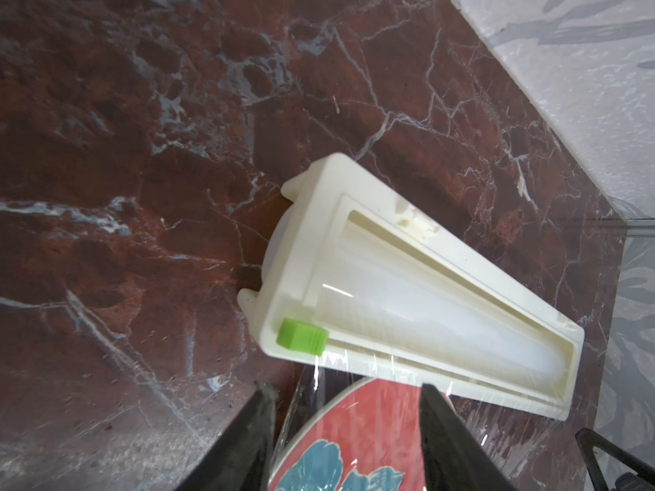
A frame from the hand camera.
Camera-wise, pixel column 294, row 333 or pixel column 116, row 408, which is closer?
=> pixel column 294, row 333
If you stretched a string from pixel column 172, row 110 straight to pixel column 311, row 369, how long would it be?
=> 186 mm
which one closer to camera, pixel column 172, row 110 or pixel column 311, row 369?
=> pixel column 172, row 110
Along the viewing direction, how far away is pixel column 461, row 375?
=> 183 mm
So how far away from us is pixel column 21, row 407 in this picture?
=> 144 mm
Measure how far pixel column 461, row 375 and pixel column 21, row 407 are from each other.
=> 243 mm
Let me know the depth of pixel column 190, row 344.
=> 176 mm
